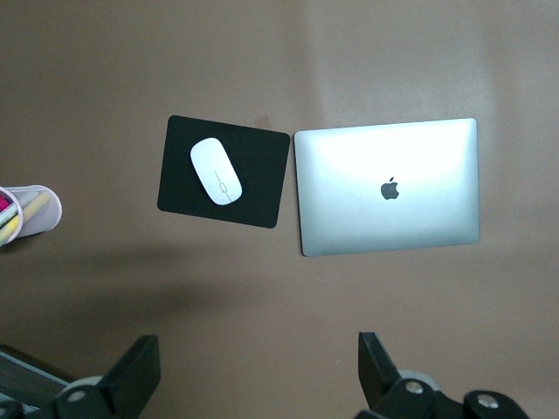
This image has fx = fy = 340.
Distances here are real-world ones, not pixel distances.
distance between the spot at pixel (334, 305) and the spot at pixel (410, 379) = 49.6 cm
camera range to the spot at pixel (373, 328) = 59.5 cm
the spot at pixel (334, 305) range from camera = 59.1 cm
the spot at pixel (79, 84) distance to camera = 55.7 cm
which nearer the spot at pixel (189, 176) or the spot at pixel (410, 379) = the spot at pixel (410, 379)
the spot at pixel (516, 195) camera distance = 57.0 cm
